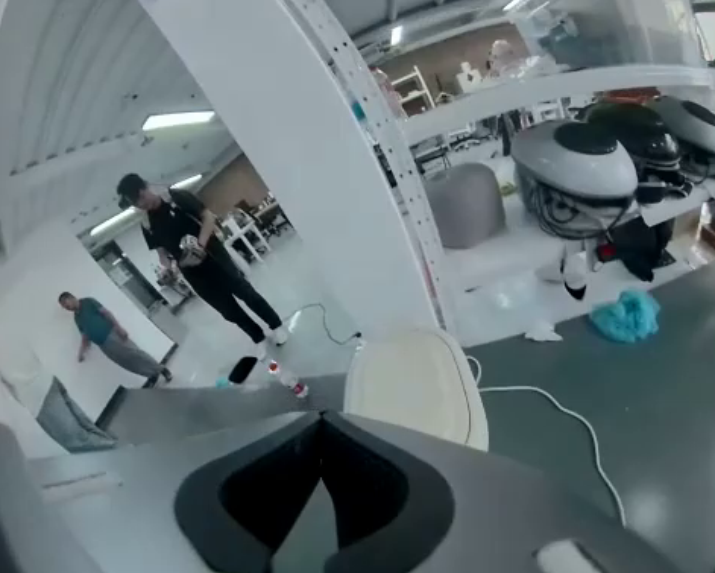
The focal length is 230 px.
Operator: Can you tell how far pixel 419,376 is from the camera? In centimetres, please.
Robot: Approx. 36.3 centimetres
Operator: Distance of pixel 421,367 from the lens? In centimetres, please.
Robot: Approx. 37.4 centimetres
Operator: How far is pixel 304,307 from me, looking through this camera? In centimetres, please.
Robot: Approx. 215.9 centimetres
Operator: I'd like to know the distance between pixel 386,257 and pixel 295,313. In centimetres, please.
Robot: Approx. 179.2 centimetres
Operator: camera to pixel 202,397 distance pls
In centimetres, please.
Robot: Approx. 122.8 centimetres
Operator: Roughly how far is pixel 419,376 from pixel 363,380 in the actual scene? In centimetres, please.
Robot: Approx. 10.3 centimetres
